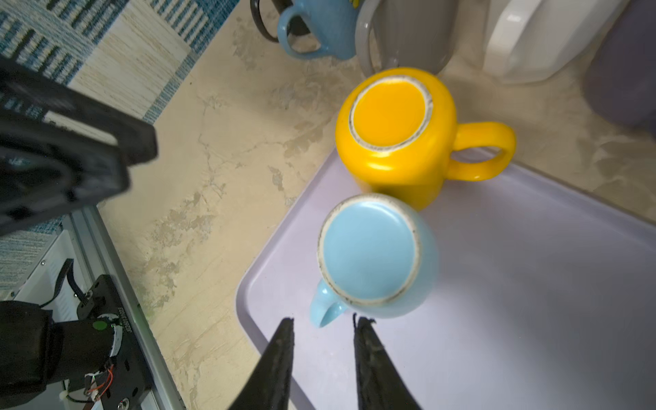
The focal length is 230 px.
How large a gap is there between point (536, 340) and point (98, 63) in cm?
67.9

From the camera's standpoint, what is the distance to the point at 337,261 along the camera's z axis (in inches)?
5.09

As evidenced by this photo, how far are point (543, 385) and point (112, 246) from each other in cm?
56.6

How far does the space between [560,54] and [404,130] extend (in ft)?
0.483

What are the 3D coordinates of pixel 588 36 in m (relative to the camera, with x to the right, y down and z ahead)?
(0.188, -0.110, 0.164)

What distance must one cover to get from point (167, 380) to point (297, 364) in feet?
0.603

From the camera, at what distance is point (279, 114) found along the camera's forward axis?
325 millimetres

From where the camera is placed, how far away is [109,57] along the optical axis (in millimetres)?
410

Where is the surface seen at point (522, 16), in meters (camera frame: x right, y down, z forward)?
(0.113, -0.100, 0.132)

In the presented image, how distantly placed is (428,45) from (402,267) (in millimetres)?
203

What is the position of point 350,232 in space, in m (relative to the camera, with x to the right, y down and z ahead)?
(0.015, 0.016, 0.132)

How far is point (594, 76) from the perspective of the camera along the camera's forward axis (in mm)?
181

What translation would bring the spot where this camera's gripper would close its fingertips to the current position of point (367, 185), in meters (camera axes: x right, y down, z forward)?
(0.032, -0.061, 0.071)

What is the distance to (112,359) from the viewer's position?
30.0cm

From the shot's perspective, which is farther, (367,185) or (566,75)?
(566,75)

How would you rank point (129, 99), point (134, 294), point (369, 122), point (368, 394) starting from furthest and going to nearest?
point (129, 99), point (134, 294), point (369, 122), point (368, 394)

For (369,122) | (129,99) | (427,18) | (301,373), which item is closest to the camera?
(369,122)

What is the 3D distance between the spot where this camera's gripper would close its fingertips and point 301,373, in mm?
164

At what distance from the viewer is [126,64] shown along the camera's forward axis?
1.410 ft

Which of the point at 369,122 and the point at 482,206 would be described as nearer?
the point at 369,122

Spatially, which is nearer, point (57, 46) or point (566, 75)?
point (566, 75)

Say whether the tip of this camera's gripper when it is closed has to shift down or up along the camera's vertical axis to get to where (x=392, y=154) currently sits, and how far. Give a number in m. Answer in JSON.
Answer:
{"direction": "up", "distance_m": 0.077}

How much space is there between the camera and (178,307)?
0.302 m

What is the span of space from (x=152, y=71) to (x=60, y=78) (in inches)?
5.24

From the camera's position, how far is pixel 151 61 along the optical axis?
45.3 cm

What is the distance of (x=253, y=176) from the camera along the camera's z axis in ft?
1.027

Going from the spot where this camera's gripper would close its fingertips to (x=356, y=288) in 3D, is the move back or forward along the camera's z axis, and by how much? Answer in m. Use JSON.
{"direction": "forward", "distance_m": 0.027}
